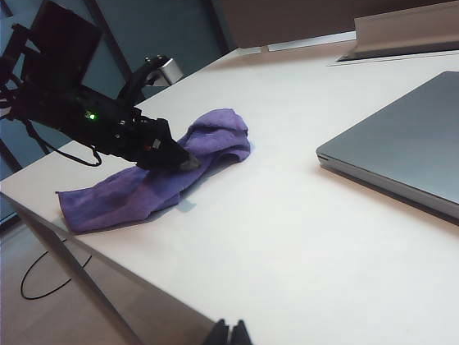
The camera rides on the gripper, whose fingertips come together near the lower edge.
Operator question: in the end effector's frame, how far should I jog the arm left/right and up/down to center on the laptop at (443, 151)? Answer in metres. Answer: right 0.166 metres and down 0.069 metres
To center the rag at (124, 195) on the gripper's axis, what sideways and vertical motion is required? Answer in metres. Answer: left 0.190 metres and down 0.186 metres
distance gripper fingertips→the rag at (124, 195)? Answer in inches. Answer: around 17.6 inches
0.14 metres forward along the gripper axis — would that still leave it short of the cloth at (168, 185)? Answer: yes
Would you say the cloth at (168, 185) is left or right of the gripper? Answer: left
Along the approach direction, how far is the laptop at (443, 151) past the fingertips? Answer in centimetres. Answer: around 25.5 centimetres
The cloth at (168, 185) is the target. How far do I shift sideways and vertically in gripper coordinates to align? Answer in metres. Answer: left 0.121 metres and down 0.157 metres
